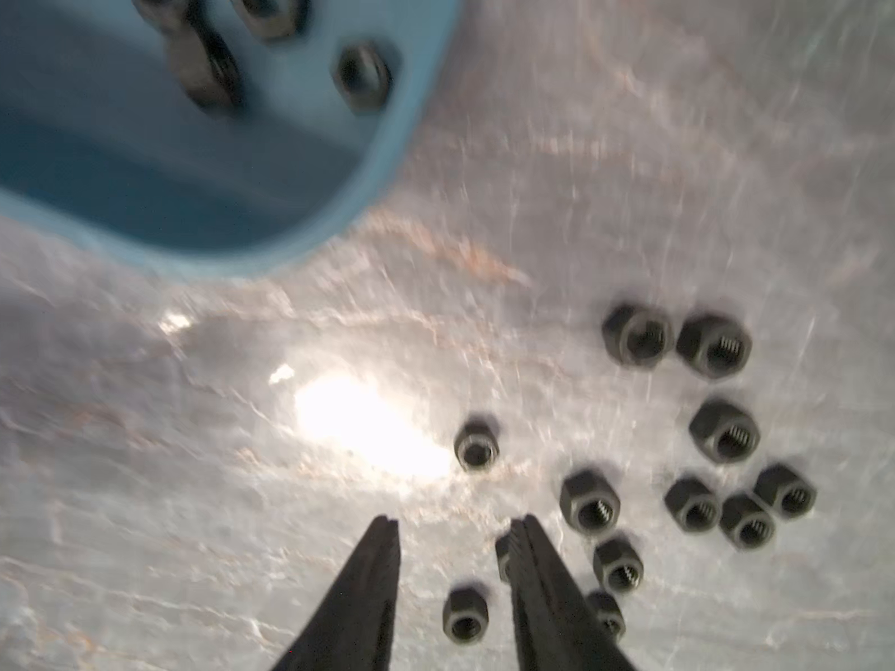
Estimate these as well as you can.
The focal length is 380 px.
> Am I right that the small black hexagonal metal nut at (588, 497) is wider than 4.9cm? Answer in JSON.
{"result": false}
